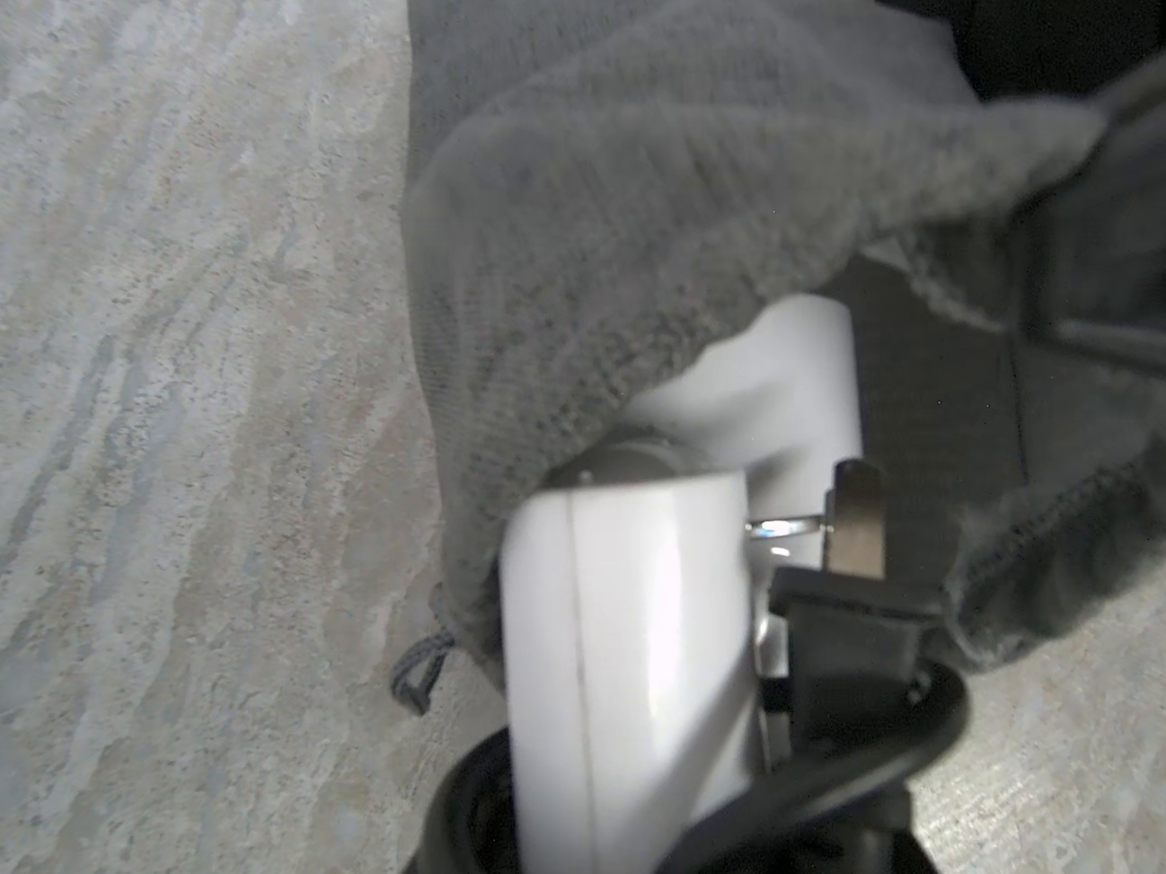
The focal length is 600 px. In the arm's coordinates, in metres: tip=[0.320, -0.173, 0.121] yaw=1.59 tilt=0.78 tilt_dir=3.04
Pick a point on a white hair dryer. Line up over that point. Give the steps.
White hair dryer: at (630, 646)
Where the gripper would land: (667, 763)
Error right in the picture ≈ -0.009 m
Error up in the picture ≈ 0.018 m
Picture right, in the arm's axes = (cos(yaw), sin(yaw)) = (cos(1.59), sin(1.59)) = (-0.019, 1.000)
Picture up, in the arm's axes = (-sin(yaw), cos(yaw)) = (-1.000, -0.019)
Move = error right × picture right + error up × picture up = -0.009 × (-0.019, 1.000) + 0.018 × (-1.000, -0.019) = (-0.018, -0.009) m
New position = tip + move = (0.320, -0.173) + (-0.018, -0.009) = (0.302, -0.182) m
Distance to move = √((-0.018)² + (-0.009)²) = 0.02012 m
Lined up before the move (within 0.02 m)? 0.02012 ≥ 0.02, so no
